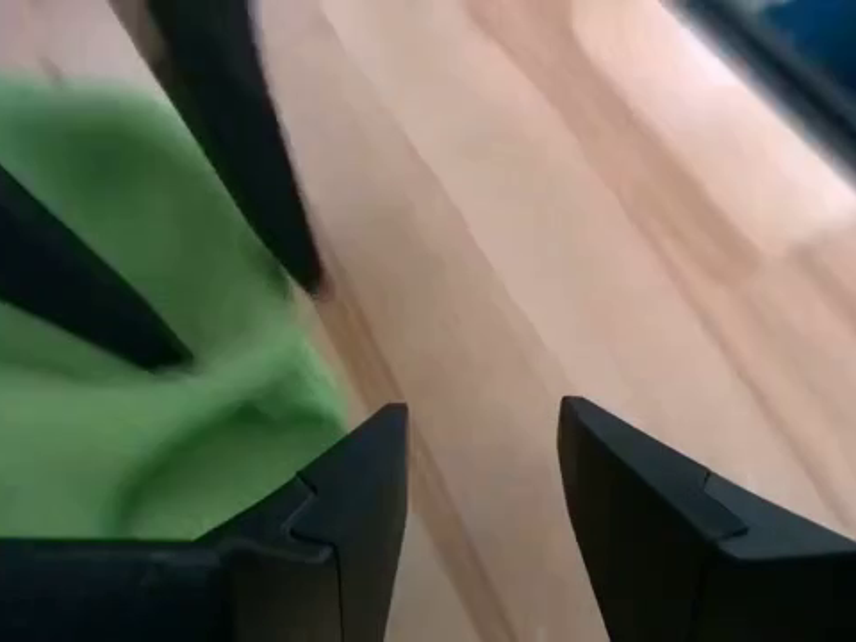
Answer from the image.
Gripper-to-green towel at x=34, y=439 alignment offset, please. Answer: left 93 mm and down 7 mm
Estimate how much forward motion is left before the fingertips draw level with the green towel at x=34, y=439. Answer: about 6 mm
